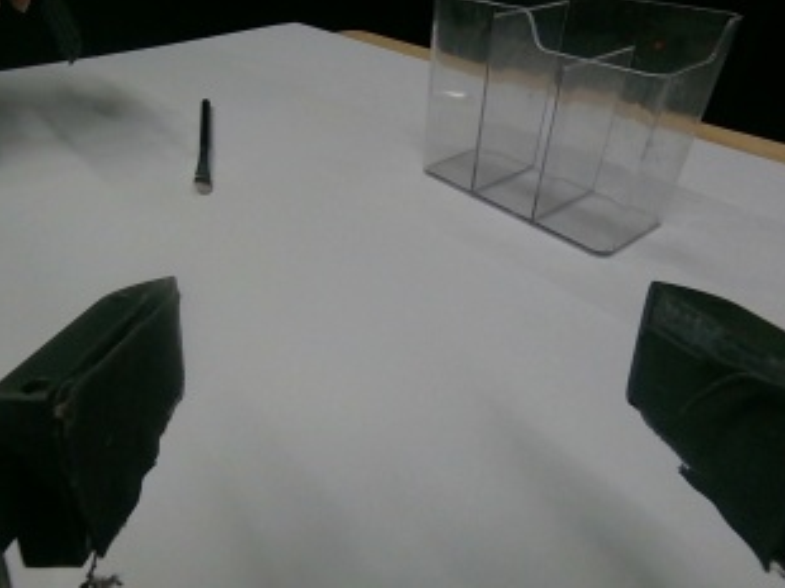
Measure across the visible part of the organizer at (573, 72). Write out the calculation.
Physical size ≈ 13.3 cm
Opposite edges: (428, 98), (691, 137)
Size in the image = √((691 - 428)² + (137 - 98)²) = 266 px
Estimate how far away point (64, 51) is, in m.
0.369
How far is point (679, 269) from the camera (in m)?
0.255
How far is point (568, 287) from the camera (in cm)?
24.5
